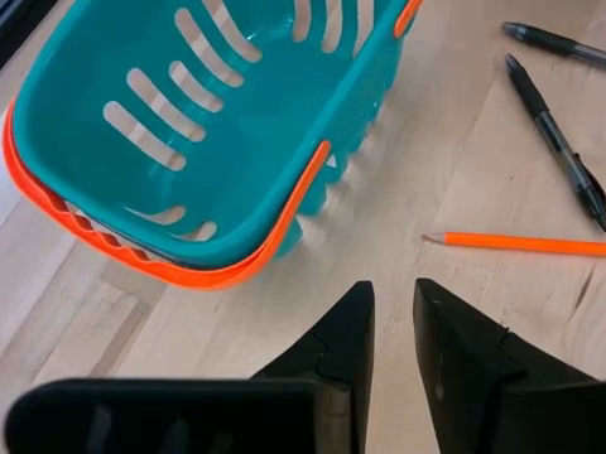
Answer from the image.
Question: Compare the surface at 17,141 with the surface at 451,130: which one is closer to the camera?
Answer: the surface at 17,141

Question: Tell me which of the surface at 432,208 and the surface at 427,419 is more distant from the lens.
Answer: the surface at 432,208

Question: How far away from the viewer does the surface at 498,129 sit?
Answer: 26.9 cm

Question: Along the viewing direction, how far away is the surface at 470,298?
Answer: 23.7 cm

